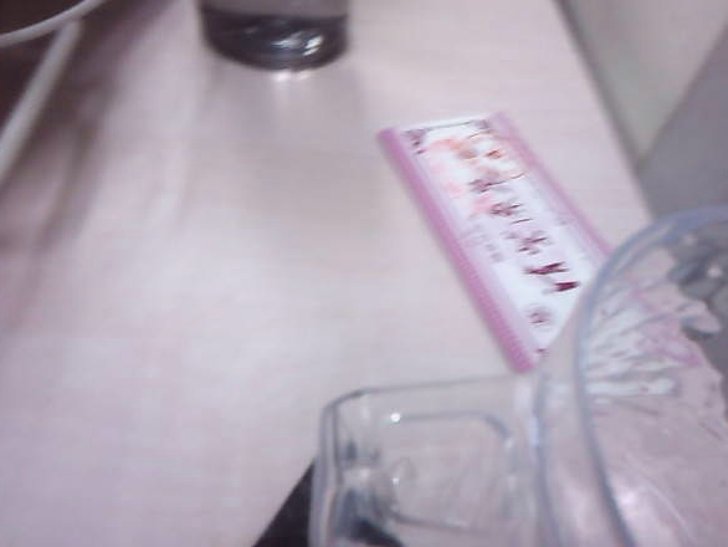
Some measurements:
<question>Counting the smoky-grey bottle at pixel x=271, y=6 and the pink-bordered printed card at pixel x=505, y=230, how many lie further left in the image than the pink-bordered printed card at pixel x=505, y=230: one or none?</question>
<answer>one</answer>
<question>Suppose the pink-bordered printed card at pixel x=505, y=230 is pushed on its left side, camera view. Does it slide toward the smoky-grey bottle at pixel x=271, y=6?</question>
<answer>no</answer>
